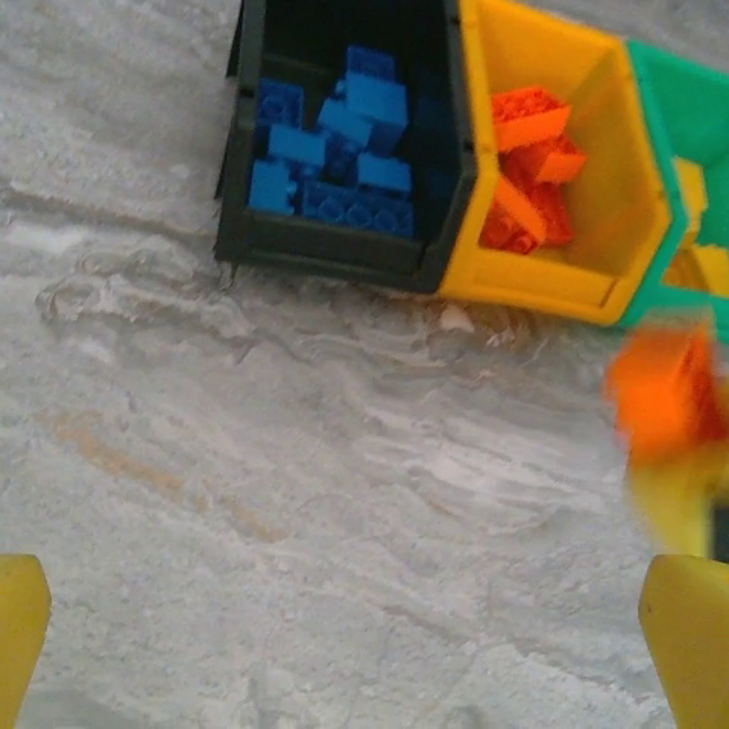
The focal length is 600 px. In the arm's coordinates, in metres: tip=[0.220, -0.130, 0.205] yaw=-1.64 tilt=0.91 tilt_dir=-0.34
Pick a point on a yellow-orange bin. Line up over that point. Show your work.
Yellow-orange bin: at (609, 152)
Spot straight below the gripper: (198, 613)
Gap right in the picture: about 0.215 m
Gap up in the picture: about 0.265 m
Picture right, in the arm's axes = (cos(yaw), sin(yaw)) = (cos(-1.64), sin(-1.64)) = (-0.069, -0.998)
Picture up, in the arm's axes = (-sin(yaw), cos(yaw)) = (0.998, -0.069)
Move = gap right * picture right + gap up * picture up = 0.215 * (-0.069, -0.998) + 0.265 * (0.998, -0.069) = (0.250, -0.233) m
Target = tip + move = (0.220, -0.130) + (0.250, -0.233) = (0.470, -0.363) m
Length of the move = sqrt(0.250^2 + (-0.233)^2) = 0.342 m
Lined up to begin with (within 0.02 m)? 0.342 >= 0.02, so no
